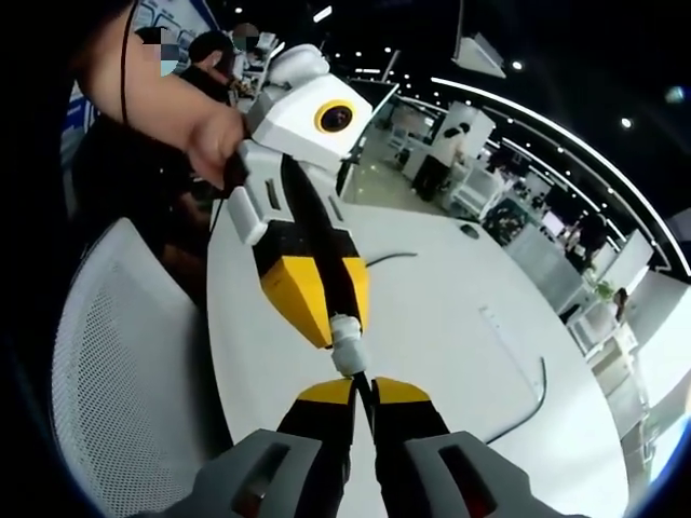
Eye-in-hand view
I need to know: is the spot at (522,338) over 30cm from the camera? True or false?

True.

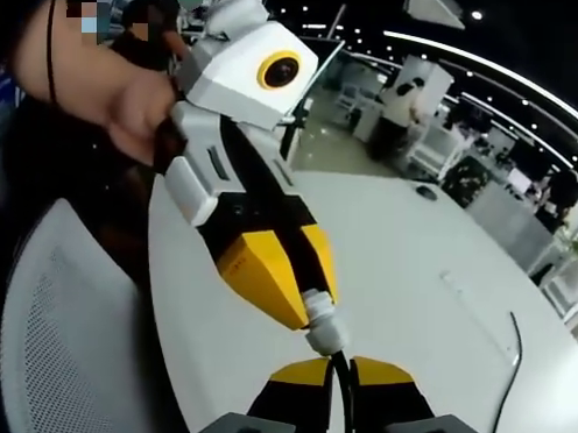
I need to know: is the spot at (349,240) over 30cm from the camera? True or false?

True.

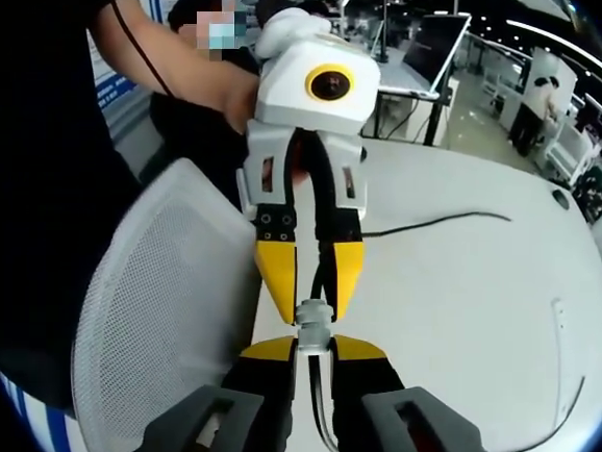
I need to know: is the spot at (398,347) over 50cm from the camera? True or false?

False.

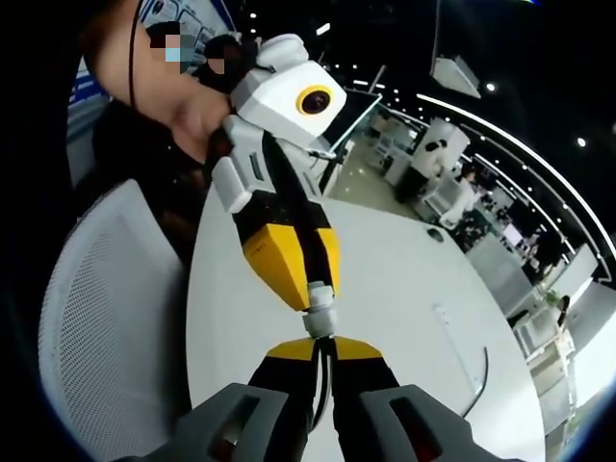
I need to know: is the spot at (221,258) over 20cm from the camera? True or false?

True.

